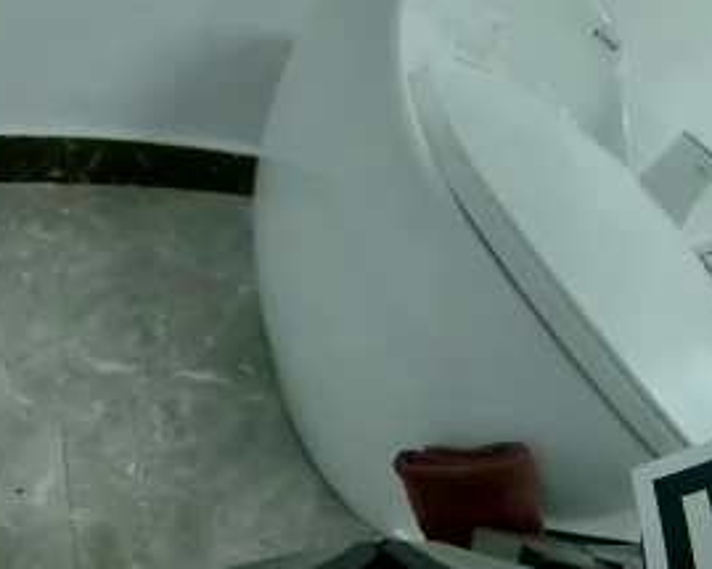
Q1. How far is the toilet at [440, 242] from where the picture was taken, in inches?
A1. In this image, the depth of the toilet at [440, 242] is roughly 9.2 in.

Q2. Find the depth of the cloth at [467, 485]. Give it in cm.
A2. From where the picture was taken, the cloth at [467, 485] is about 19.4 cm away.

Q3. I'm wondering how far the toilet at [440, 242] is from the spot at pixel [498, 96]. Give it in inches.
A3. The spot at pixel [498, 96] and the toilet at [440, 242] sit about 5.9 in from each other.

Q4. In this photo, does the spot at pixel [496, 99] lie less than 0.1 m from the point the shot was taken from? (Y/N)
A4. N

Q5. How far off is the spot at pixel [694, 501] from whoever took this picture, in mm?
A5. The spot at pixel [694, 501] has a depth from the camera of 86 mm.

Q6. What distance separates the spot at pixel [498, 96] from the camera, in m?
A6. From the lens, the spot at pixel [498, 96] is about 0.294 m away.

